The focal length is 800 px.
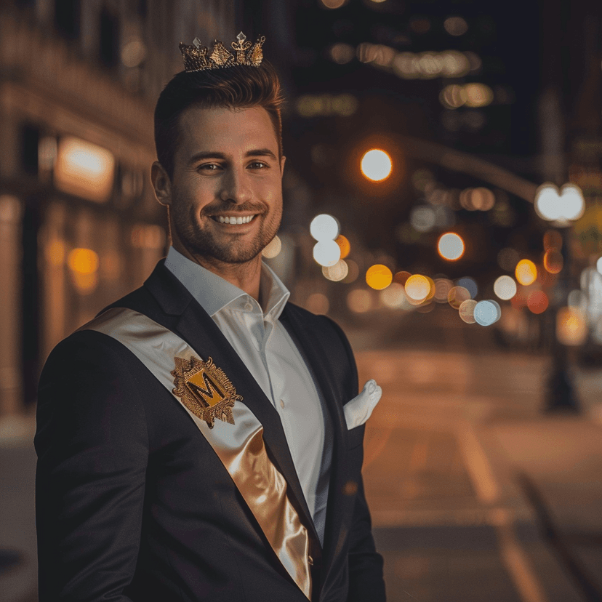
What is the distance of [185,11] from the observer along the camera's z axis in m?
22.1

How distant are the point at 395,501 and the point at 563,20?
1152 cm

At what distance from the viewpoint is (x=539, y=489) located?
8.76 m

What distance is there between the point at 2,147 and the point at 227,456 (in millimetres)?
12191

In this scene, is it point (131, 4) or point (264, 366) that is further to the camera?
point (131, 4)

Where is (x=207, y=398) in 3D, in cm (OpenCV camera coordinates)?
(-22, 22, 184)

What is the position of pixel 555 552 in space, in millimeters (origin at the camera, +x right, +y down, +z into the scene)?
(2149, 2119, 6711)

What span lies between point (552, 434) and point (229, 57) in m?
11.7

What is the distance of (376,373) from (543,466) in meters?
11.7

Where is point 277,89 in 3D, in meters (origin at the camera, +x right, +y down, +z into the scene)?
(-0.06, -0.55, 2.08)

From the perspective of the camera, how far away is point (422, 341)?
37.1 meters

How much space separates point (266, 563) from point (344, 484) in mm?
313

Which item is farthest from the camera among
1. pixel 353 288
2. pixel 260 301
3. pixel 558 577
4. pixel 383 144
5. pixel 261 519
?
pixel 353 288

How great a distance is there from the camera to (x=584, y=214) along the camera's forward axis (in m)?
15.0

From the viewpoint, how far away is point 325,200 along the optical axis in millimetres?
36438

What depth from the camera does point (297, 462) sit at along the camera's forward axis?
203 centimetres

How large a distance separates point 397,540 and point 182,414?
5612mm

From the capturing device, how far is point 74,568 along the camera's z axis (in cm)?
160

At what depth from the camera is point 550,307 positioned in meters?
15.7

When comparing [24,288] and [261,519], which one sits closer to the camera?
[261,519]

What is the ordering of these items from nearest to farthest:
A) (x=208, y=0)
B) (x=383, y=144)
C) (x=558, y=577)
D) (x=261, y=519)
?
(x=261, y=519) → (x=558, y=577) → (x=383, y=144) → (x=208, y=0)

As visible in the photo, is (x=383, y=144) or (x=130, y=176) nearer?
(x=383, y=144)

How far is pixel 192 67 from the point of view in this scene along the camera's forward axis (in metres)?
2.05
